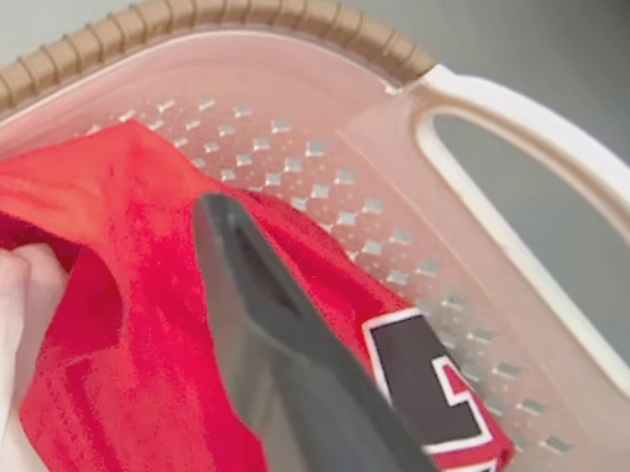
Question: How far back from the lens is the point at (591, 453)? Answer in a sentence.
Answer: The camera sees the point at (591, 453) at a depth of 0.24 meters.

Question: what depth is the point at (181, 12) at
Answer in a sentence.
Answer: The point at (181, 12) has a depth from the camera of 0.19 meters.

Question: Say which is nearer to the lens: the point at (297, 47) or the point at (404, 316). Answer in a sentence.
Answer: In this photo, of the point at (297, 47) and the point at (404, 316), the one closer to the camera is the point at (297, 47).

Question: Determine the distance from the point at (591, 453) to the point at (334, 44). Answer in a sentence.
Answer: The 3D distance between the point at (591, 453) and the point at (334, 44) comes to 0.14 meters.

Question: How far does the camera sit from the point at (234, 81)? Answer in a sentence.
Answer: From where the picture was taken, the point at (234, 81) is about 0.23 meters away.

Question: how far apart the point at (297, 47) and the point at (234, 81)
Answer in a sentence.
Answer: Taking depth into account, the point at (297, 47) and the point at (234, 81) are 0.03 meters apart.

Question: At what distance from the camera does the point at (141, 47) appear? Answer in a sentence.
Answer: The range from the camera to the point at (141, 47) is 0.19 meters.

